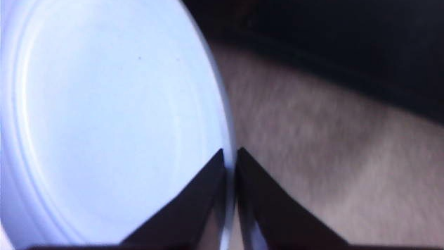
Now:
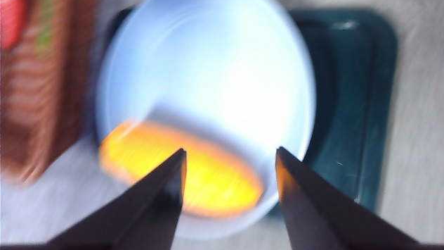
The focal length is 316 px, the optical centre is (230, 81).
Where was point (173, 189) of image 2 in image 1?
on the gripper
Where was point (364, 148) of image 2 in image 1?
out of view
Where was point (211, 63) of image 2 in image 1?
out of view
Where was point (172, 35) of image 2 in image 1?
out of view
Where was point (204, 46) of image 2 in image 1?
out of view
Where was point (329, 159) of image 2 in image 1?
out of view
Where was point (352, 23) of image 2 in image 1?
out of view
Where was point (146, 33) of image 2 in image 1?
out of view
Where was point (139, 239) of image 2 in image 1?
on the gripper
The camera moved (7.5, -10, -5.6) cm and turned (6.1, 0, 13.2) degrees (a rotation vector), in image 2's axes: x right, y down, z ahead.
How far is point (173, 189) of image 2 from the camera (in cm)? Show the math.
Match in image 1: it moves with the camera, so can't triangulate
Depth by eye ~ 10.1 cm
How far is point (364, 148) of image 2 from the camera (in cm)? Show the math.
Match in image 1: out of view, so can't triangulate
Depth by eye ~ 20.6 cm
